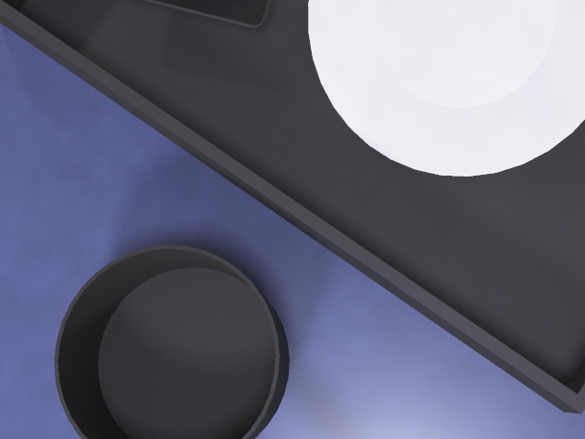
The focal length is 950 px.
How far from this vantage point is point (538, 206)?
79.2 cm

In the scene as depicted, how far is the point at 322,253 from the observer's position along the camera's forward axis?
2.646 ft

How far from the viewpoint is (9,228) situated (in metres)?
0.839

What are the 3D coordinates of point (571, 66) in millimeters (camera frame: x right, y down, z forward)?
(217, -119, 739)

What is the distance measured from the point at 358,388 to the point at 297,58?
0.289 m

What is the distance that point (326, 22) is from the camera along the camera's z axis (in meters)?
0.811

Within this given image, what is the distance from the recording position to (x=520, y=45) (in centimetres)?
75.8

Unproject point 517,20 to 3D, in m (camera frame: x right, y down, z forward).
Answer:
(0.179, -0.158, 0.756)

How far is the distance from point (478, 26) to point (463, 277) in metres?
0.205

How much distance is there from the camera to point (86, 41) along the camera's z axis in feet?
2.820

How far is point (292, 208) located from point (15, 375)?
285 millimetres

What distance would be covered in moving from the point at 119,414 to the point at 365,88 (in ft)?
1.124

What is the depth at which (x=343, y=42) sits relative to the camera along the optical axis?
810 mm

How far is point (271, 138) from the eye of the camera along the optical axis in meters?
0.826

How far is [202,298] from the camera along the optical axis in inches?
31.73

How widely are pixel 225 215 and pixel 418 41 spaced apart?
0.219 metres

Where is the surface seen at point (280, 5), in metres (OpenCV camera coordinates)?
(-0.011, -0.190, 0.847)

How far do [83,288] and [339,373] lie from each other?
22.0cm
